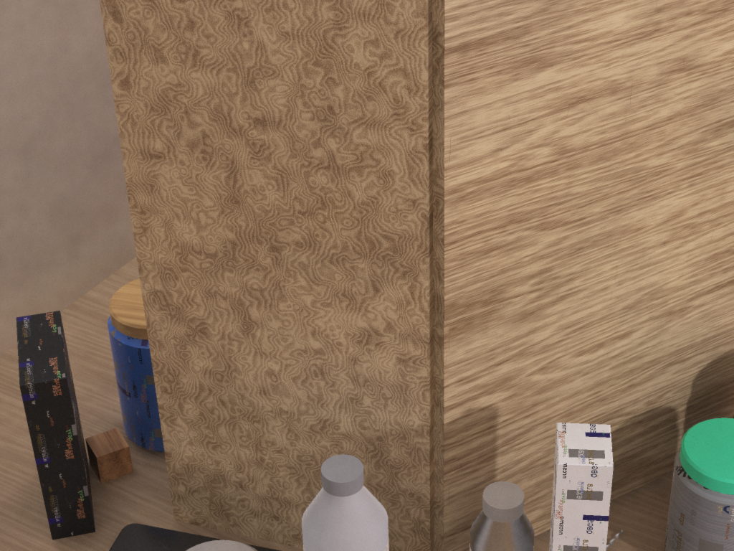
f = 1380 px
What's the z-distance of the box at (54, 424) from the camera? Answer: approximately 43.0 inches
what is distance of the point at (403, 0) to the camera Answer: approximately 33.2 inches
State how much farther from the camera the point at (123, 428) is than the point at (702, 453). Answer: approximately 8.9 inches
